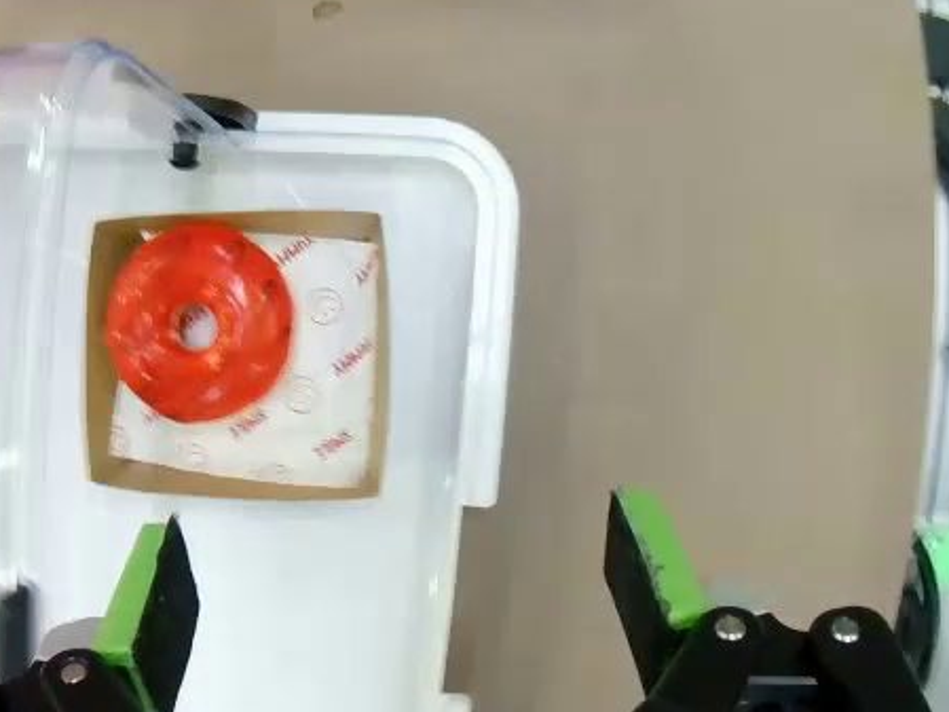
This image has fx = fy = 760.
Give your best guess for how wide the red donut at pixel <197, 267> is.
8.8cm
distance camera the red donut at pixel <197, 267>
34.3cm
